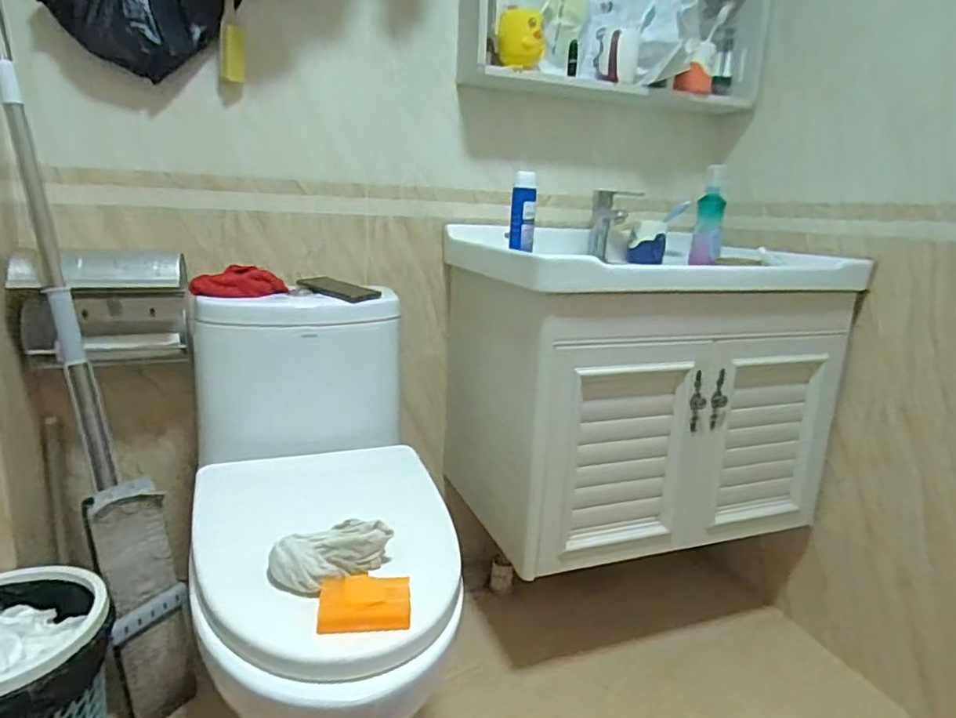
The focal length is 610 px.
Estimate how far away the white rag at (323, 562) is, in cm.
74.2
